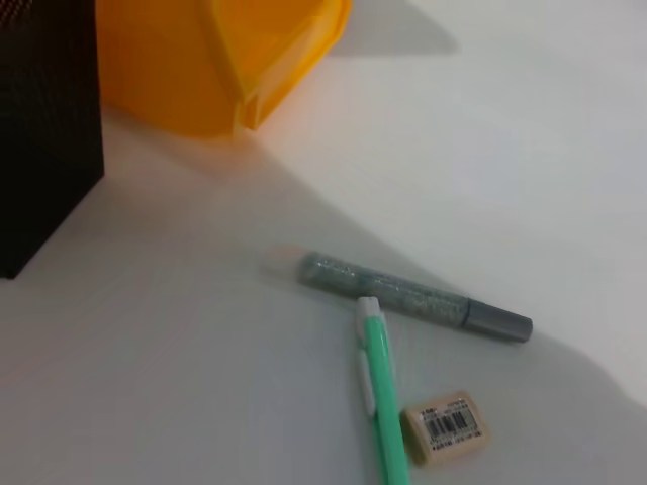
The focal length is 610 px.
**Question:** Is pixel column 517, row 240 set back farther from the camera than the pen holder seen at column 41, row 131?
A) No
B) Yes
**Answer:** B)

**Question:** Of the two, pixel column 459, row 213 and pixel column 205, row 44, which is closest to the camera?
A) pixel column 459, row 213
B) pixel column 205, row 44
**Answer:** B)

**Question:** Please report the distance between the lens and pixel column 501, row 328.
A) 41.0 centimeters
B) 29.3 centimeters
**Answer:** B)

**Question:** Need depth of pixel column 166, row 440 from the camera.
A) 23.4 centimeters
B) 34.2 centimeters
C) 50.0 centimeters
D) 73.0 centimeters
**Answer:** A)

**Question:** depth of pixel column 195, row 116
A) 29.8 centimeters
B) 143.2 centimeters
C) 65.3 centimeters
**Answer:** A)

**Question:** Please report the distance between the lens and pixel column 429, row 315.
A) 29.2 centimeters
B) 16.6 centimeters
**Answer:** A)

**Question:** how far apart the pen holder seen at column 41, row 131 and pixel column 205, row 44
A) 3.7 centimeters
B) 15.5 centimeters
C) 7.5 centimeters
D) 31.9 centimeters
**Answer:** C)

